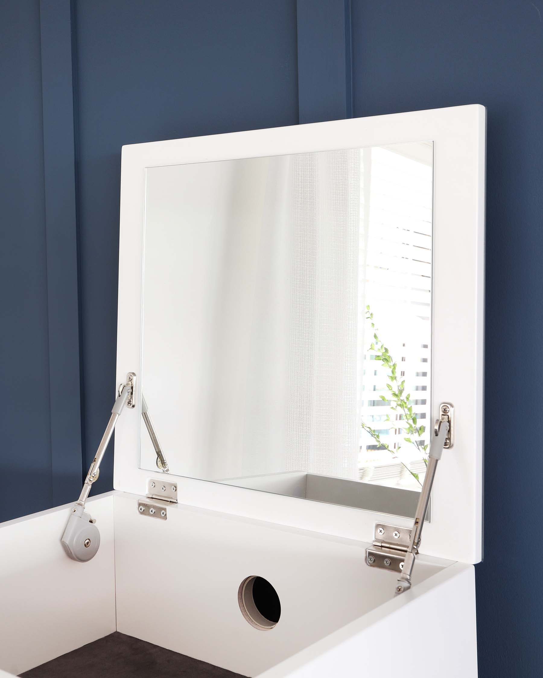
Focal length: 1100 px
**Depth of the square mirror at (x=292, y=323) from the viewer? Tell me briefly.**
Roughly 47.7 inches from the viewpoint.

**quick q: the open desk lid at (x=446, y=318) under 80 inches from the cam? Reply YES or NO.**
YES.

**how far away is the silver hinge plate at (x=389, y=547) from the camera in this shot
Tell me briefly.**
Depth: 44.0 inches.

